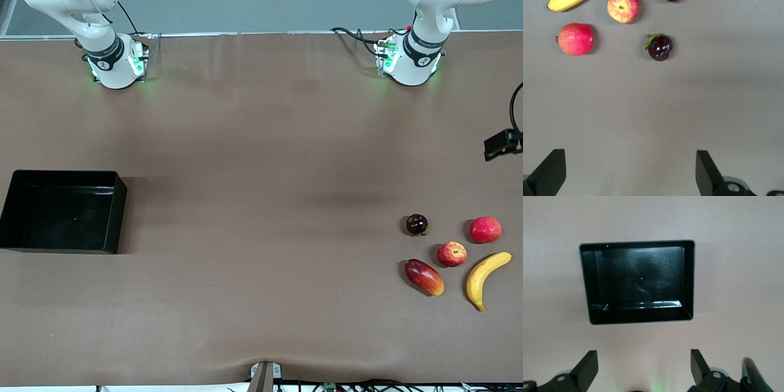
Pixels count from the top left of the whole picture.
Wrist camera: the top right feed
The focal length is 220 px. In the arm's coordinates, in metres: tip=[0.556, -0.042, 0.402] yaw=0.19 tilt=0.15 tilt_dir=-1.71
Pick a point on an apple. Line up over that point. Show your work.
Apple: at (622, 6)
Where the gripper would land: (648, 64)
Offset right in the image ≈ -0.050 m
Offset up in the image ≈ 0.137 m
Image right, in the arm's axes = (cos(yaw), sin(yaw)) = (cos(0.19), sin(0.19)) = (0.982, 0.189)
Image up, in the arm's axes = (-sin(yaw), cos(yaw)) = (-0.189, 0.982)
Move = offset right × image right + offset up × image up = -0.050 × (0.982, 0.189) + 0.137 × (-0.189, 0.982) = (-0.075, 0.125) m
Goal = tip + move = (0.556, -0.042) + (-0.075, 0.125) = (0.481, 0.083) m
Distance to move = √((-0.075)² + 0.125²) = 0.146 m
Lined up before moving (within 0.02 m)? 0.146 ≥ 0.02, so no
